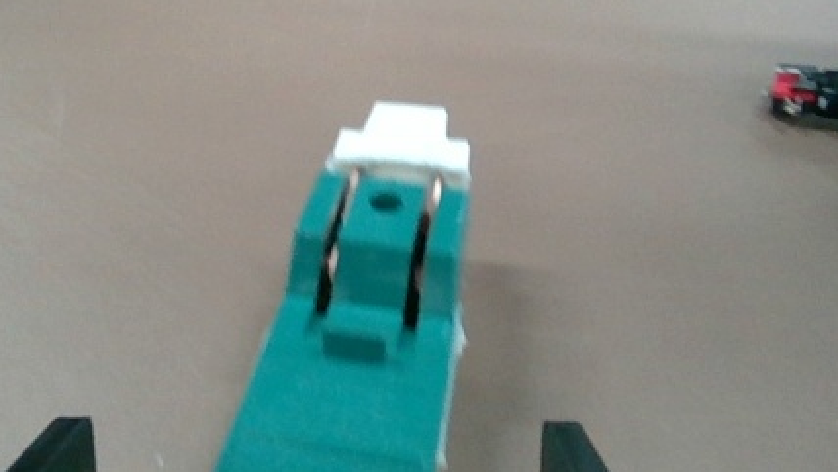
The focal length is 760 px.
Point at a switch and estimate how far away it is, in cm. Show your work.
Location: (361, 406)
Endpoints: (254, 362), (452, 390)
Apparent span = √((452 − 254)² + (390 − 362)²) = 200 px
Physical span ≈ 4.5 cm
Distance from the camera = focal length × physical span / apparent span = 760 × 4.5 / 200 = 17.1 cm
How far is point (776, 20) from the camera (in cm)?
42.8
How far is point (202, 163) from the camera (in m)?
0.295
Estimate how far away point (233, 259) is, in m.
0.249
